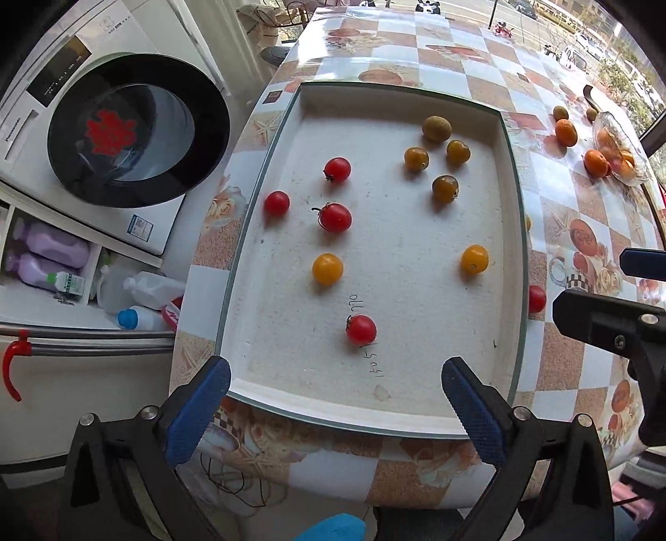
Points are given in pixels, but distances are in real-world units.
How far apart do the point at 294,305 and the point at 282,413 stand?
3.15 inches

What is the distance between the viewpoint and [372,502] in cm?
15.6

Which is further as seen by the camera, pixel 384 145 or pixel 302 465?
pixel 384 145

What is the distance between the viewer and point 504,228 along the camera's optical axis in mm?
184

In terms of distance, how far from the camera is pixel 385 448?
16.4 centimetres

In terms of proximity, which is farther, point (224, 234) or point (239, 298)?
point (224, 234)

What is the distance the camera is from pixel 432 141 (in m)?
0.208

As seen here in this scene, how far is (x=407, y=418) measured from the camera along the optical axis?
165 millimetres

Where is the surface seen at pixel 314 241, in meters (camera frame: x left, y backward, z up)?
(0.017, -0.200, 0.034)

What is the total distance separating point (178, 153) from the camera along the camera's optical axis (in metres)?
0.520

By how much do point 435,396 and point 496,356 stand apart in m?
0.059

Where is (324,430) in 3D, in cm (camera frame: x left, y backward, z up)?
(0.8, -17.2, -11.1)

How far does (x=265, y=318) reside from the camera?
19.4 cm

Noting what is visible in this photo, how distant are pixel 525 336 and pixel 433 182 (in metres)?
0.146

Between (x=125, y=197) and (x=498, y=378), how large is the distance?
0.890 metres

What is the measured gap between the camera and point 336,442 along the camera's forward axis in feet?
0.555

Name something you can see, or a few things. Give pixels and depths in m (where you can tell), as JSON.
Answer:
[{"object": "red tomato", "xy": [361, 330], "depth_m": 0.168}, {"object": "washing machine", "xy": [125, 137]}, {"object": "white tray", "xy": [510, 200], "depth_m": 0.174}, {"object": "yellow tomato", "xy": [475, 259], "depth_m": 0.169}]

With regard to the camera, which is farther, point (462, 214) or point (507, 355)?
point (462, 214)
